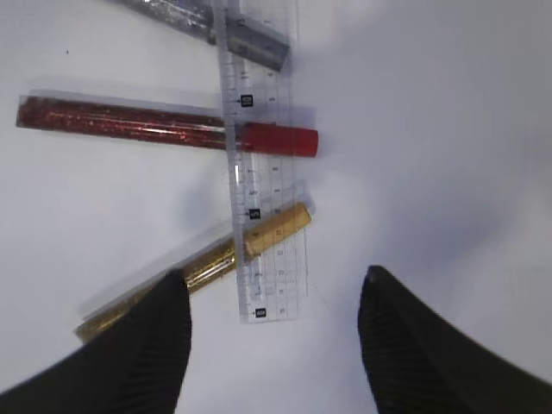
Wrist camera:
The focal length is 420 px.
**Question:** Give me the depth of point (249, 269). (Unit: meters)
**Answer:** approx. 0.213 m

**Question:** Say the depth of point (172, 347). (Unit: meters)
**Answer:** approx. 0.099 m

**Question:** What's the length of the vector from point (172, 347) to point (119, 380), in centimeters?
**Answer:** approx. 3.1 cm

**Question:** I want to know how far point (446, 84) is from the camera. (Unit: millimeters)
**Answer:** approx. 192 mm

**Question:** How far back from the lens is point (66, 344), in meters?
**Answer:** approx. 0.223 m

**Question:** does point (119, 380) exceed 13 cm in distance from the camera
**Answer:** no

